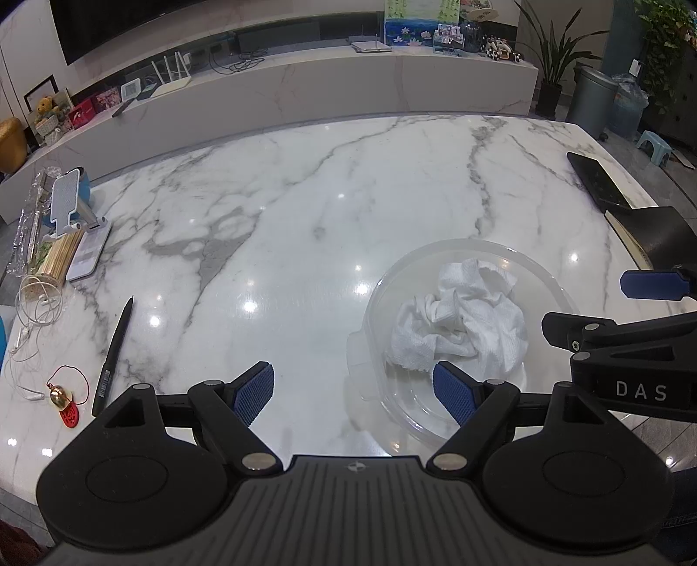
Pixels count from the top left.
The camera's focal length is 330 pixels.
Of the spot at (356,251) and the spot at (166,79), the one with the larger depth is the spot at (166,79).
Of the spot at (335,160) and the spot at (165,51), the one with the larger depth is the spot at (165,51).
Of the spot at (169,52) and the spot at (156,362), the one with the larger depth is the spot at (169,52).
